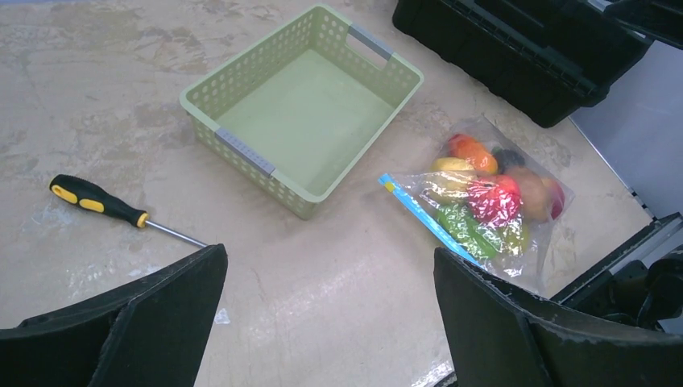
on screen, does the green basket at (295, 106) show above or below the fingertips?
above
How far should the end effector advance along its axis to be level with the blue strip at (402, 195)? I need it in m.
about 0.23 metres
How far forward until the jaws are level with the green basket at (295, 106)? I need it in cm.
about 38 centimetres
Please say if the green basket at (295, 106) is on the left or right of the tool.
left
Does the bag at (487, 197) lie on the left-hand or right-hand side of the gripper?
right
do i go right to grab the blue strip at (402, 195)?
yes
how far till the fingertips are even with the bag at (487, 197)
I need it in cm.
about 21 centimetres
